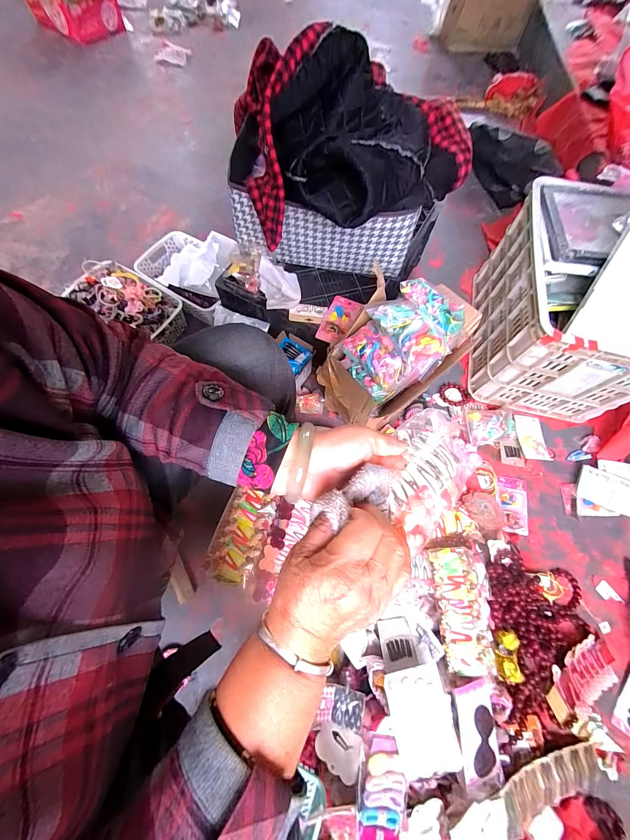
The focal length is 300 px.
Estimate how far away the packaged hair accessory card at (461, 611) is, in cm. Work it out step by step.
Opposite edges: (454, 547), (475, 678)
True span ≈ 26.7 cm
Apparent span = √((475 − 454)² + (678 − 547)²) = 133 px
Distance = focal length × true span / apparent span = 300 × 26.7 / 133 = 60.2 cm
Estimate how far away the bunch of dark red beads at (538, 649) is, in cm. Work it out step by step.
Opposite edges: (510, 545), (537, 714)
True span ≈ 36.3 cm
Apparent span = √((537 − 510)² + (714 − 545)²) = 171 px
Distance = focal length × true span / apparent span = 300 × 36.3 / 171 = 63.7 cm
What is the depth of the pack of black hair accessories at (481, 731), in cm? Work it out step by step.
Opposite edges: (471, 681), (486, 797)
True span ≈ 20.1 cm
Apparent span = √((486 − 471)² + (797 − 681)²) = 117 px
Distance = focal length × true span / apparent span = 300 × 20.1 / 117 = 51.5 cm
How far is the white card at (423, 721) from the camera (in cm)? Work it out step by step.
Opposite edges: (412, 667), (433, 777)
True span ≈ 19.0 cm
Apparent span = √((433 − 412)² + (777 − 667)²) = 112 px
Distance = focal length × true span / apparent span = 300 × 19.0 / 112 = 50.9 cm
